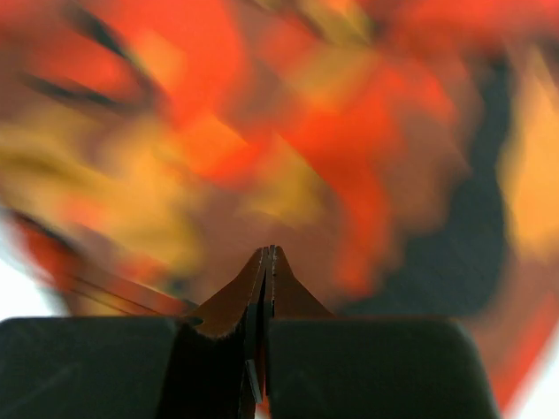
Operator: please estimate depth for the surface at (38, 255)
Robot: That's 7.3 inches.
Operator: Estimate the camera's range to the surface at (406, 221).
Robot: The surface at (406, 221) sits about 5.8 inches away.
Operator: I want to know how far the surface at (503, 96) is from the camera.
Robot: Estimated at 5.4 inches.
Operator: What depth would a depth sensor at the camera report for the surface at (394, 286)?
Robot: Approximately 5.8 inches.
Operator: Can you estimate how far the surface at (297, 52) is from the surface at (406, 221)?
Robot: The distance is about 3.5 inches.
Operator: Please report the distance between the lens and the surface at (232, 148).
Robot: About 6.4 inches from the camera.
